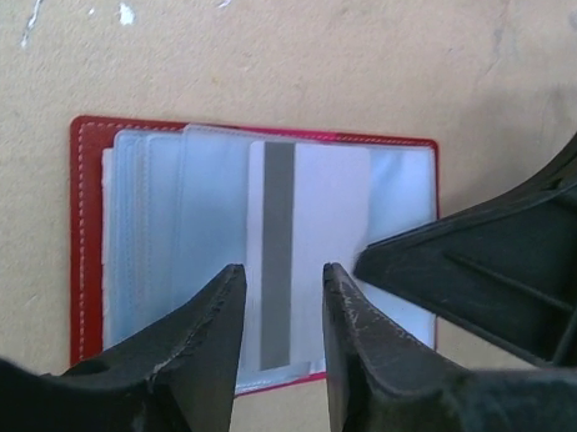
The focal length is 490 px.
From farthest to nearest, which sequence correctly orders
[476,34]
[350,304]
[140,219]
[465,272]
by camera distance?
[476,34], [465,272], [140,219], [350,304]

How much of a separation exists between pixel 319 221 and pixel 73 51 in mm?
105

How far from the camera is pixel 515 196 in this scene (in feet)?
0.61

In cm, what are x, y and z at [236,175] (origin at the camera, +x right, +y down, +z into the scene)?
(-1.9, -1.5, 17.8)

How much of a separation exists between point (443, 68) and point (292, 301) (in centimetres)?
13.6

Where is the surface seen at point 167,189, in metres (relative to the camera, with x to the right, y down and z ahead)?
(-0.041, -0.009, 0.169)

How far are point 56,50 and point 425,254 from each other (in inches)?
5.89

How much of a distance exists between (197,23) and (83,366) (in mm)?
137

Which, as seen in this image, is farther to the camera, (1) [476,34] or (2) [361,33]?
(1) [476,34]

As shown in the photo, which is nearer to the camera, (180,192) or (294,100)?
(180,192)

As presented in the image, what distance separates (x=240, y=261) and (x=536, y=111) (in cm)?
19.4

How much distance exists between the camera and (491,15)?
244 mm

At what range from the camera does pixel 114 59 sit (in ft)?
0.54

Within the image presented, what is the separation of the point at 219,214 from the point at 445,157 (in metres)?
0.12

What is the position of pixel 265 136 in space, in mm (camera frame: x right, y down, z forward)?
(-9, -31, 187)

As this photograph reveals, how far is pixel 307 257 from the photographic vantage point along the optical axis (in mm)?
190

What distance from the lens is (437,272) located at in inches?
7.47

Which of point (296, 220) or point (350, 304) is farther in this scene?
point (296, 220)

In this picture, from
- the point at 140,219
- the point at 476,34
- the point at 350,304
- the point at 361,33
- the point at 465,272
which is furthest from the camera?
the point at 476,34

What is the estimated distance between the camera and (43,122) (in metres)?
0.16

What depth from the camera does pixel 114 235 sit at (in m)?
0.16

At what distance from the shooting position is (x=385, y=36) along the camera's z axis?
8.44 inches

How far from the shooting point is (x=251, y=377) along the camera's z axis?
186 mm
